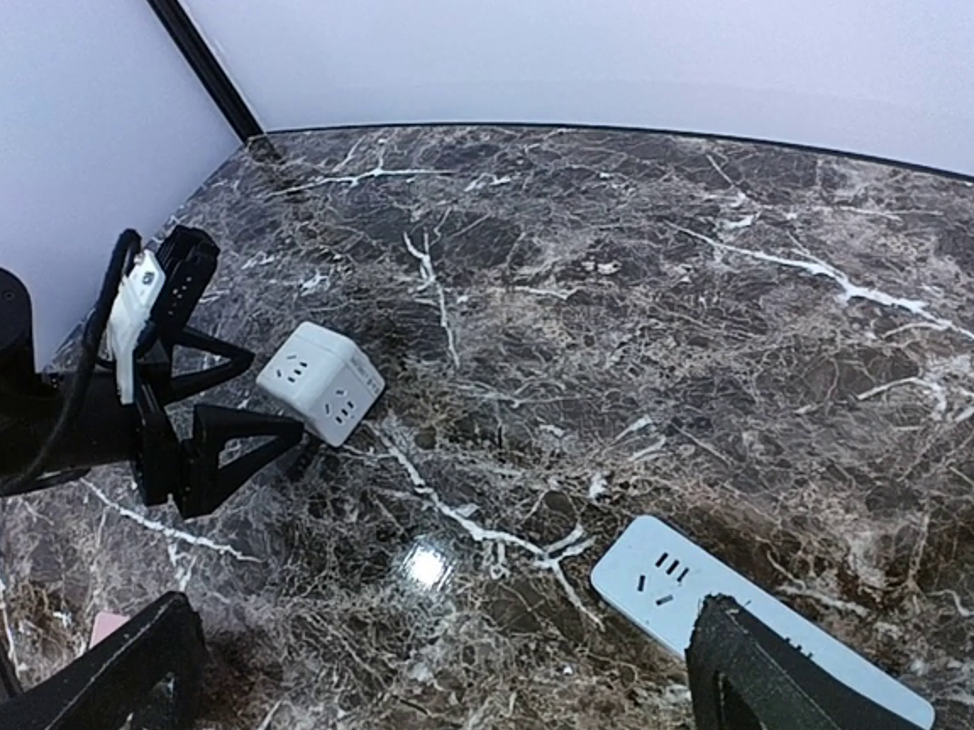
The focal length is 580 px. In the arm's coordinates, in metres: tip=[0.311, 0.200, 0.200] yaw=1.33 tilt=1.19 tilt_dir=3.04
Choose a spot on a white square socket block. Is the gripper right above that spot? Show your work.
White square socket block: at (320, 375)
Going straight down, the gripper lands at: (593, 708)
Error right in the image: about -0.135 m
Error up in the image: about 0.198 m
Image right, in the arm's axes = (cos(yaw), sin(yaw)) = (cos(1.33), sin(1.33)) = (0.238, 0.971)
Image up, in the arm's axes = (-sin(yaw), cos(yaw)) = (-0.971, 0.238)
Move = error right * image right + error up * image up = -0.135 * (0.238, 0.971) + 0.198 * (-0.971, 0.238) = (-0.224, -0.084) m
New position = tip + move = (0.311, 0.200) + (-0.224, -0.084) = (0.087, 0.116) m
Distance to move = sqrt((-0.224)^2 + (-0.084)^2) = 0.239 m
Lined up (within 0.02 m)? 0.239 >= 0.02, so no
